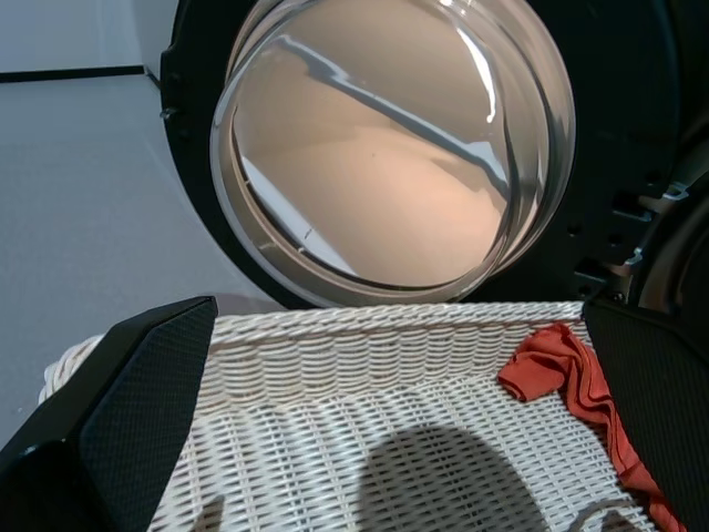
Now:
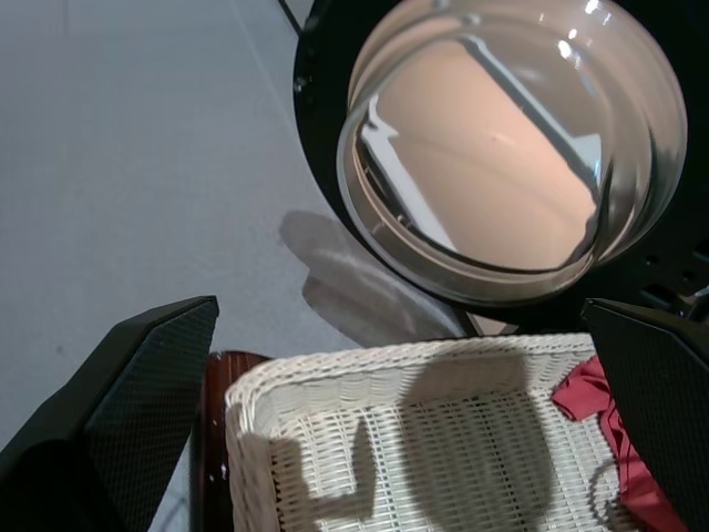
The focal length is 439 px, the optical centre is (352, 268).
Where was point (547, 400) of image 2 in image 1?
[488, 386]
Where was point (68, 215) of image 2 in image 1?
out of view
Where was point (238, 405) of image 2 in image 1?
hidden
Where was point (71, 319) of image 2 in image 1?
out of view
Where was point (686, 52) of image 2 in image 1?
out of view
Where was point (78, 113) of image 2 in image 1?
out of view
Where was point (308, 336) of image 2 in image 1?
hidden
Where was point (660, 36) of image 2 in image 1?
out of view
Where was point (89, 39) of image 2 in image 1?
out of view
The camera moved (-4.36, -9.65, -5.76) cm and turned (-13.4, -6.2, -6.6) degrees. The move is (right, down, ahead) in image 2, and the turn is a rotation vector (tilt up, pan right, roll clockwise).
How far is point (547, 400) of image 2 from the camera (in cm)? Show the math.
Same point in image 1: (488, 386)
Lens distortion: small
Without the rotation = (488, 386) rotated by (13.4, 6.2, 6.6) degrees = (527, 301)
Parallax in y = 301 - 400 = -99 px
Pixels from centre = 301 - 268 = 33 px
Depth = (focal length * move down - pixels from centre * move ahead) / parallax = (439 * (-9.65) - 33 * (-5.76)) / (-99) = (-4236.35 - (-190.08)) / (-99) = -4046.27 / (-99) = 40.9 cm
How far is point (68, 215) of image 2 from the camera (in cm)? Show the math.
Same point in image 1: out of view, so can't triangulate
Depth: about 76.3 cm
